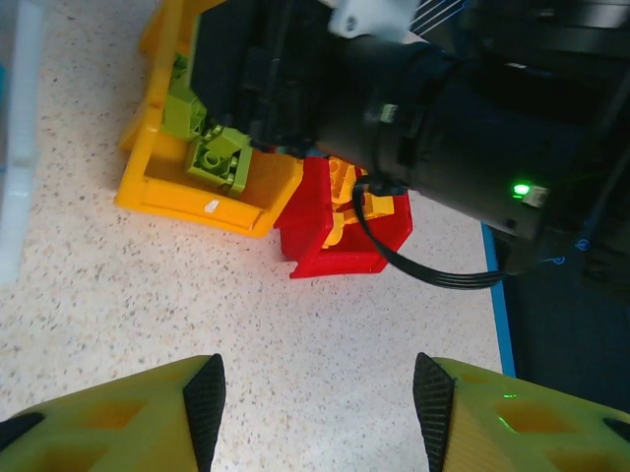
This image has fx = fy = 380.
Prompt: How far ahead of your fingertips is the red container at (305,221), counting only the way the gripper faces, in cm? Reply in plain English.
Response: 23.7 cm ahead.

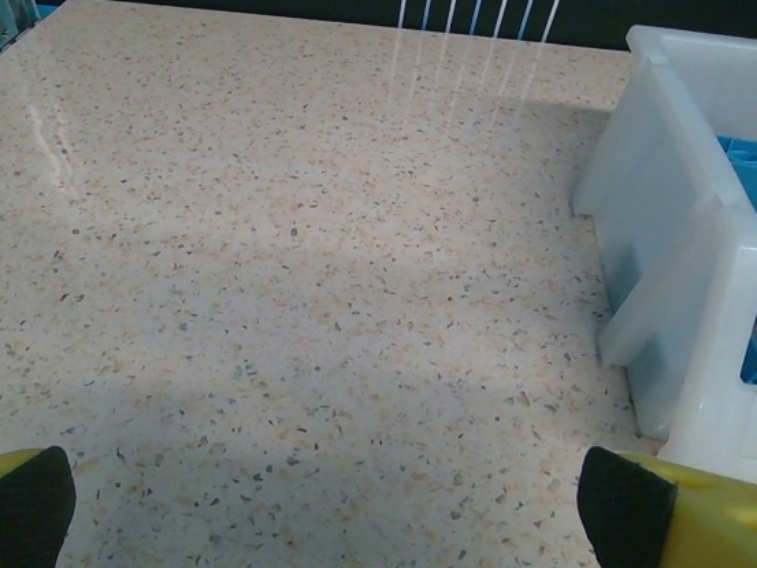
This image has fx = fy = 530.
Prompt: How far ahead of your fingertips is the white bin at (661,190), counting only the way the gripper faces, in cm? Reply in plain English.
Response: 11.8 cm ahead.

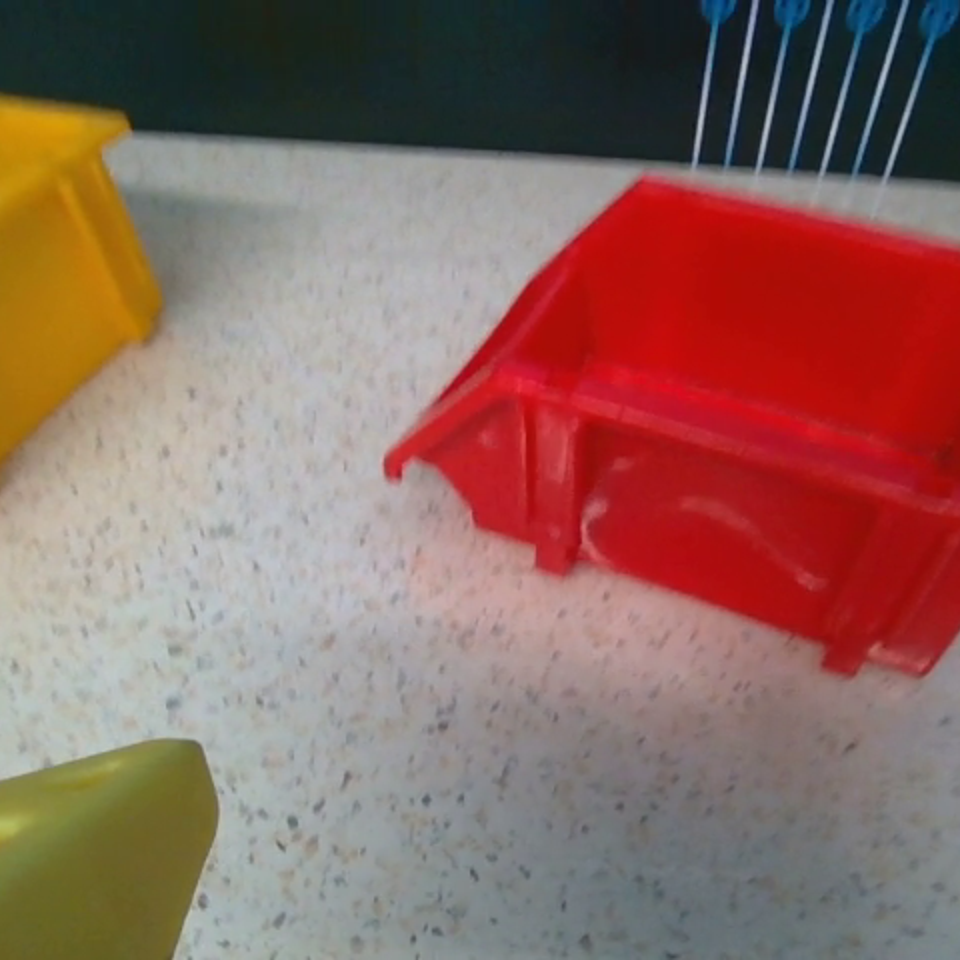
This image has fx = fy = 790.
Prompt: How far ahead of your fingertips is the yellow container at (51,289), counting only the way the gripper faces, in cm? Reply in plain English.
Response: 20.3 cm ahead.

